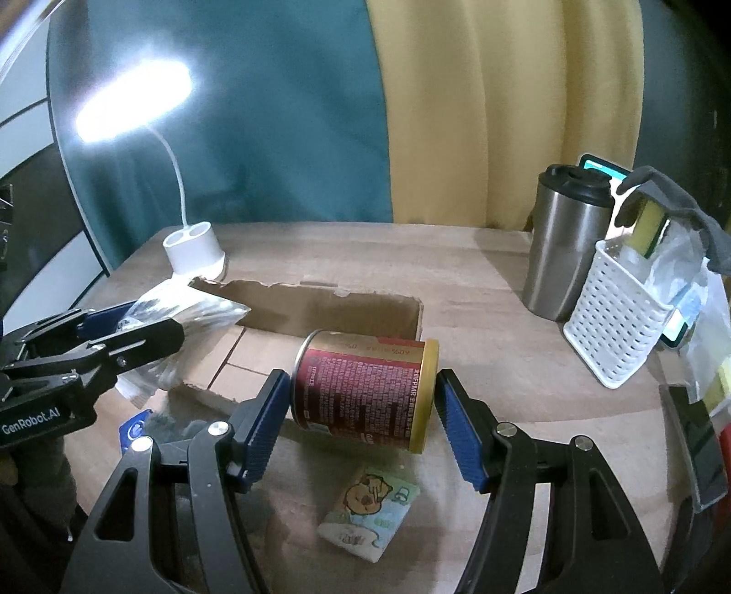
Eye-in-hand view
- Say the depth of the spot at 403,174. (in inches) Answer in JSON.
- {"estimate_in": 16.4}
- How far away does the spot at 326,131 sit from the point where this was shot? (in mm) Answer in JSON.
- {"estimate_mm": 387}
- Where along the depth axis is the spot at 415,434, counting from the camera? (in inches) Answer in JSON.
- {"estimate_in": 4.1}
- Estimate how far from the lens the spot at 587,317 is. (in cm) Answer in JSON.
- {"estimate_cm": 21.9}
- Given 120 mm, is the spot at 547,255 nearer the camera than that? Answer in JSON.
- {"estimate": false}
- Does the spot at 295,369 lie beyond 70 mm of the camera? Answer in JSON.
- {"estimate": true}
